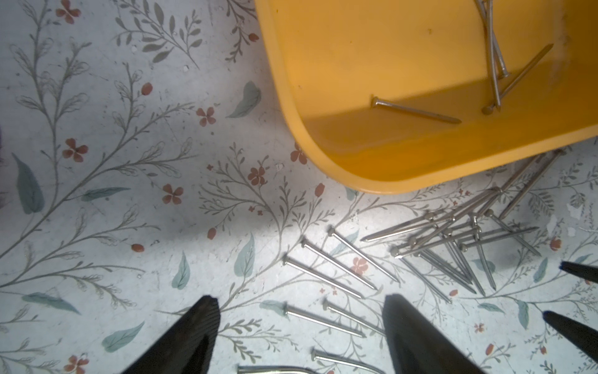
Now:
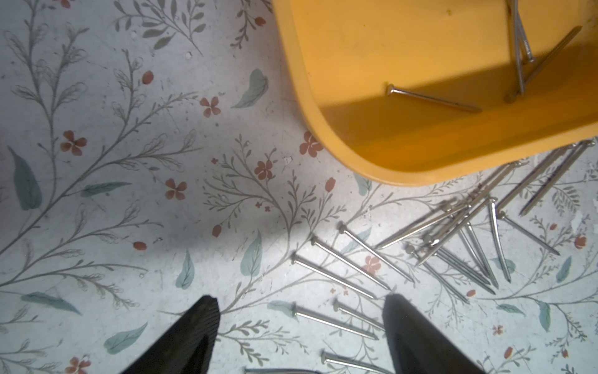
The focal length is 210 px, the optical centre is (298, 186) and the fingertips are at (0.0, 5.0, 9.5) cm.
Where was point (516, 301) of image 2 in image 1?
[496, 300]
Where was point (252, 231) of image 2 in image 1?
[245, 234]
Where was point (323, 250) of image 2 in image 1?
[312, 252]
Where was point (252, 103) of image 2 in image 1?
[246, 113]
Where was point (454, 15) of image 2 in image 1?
[434, 34]
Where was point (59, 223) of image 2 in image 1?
[60, 227]
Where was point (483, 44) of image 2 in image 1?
[462, 60]
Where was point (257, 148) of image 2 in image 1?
[250, 156]
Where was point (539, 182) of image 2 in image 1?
[516, 187]
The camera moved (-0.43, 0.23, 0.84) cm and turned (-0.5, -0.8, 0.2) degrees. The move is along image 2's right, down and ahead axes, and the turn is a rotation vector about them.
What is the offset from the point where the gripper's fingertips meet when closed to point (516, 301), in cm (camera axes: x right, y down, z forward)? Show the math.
Same point in image 1: (496, 300)
Lens distortion: small
With the camera's turn undone = (496, 300) rotated by (0.5, 0.8, -0.2) degrees = (501, 298)
Shift in x = 501 - 516 = -15 px
Pixels from centre = 501 - 298 = 203 px
Depth = (focal length × move right - pixels from centre × move ahead) / shift = (210 × (-0.43) - 203 × 0.84) / (-15) = (-90.3 - 170.52) / (-15) = -260.82 / (-15) = 17.4 cm
Right of the camera ≈ 18.1 cm
Down from the camera ≈ 9.0 cm
From the fingertips = (right, down, depth) - fingertips = (18.1, 9.0, 17.4) - (0.0, 5.0, 9.5) = (18.1, 4.0, 7.9) cm
Is that point where the fingertips would close? no
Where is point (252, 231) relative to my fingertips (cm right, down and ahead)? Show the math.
Same point in image 1: (245, 234)
Lens distortion: small
With the camera's turn undone = (245, 234) rotated by (0.5, 0.8, -0.2) degrees = (248, 232)
Shift in x = 248 - 252 = -4 px, too small to triangulate
Depth by eye ≈ 14.4 cm
Right of the camera ≈ -3.2 cm
Down from the camera ≈ 2.9 cm
From the fingertips = (right, down, depth) - fingertips = (-3.2, 2.9, 14.4) - (0.0, 5.0, 9.5) = (-3.2, -2.1, 4.9) cm
Is that point where the fingertips would close? no
